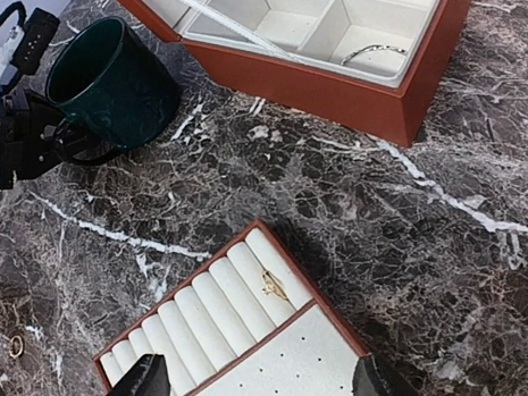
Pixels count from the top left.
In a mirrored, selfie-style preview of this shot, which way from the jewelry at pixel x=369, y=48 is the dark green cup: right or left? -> Right
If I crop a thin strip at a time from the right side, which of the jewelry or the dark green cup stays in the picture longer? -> The dark green cup
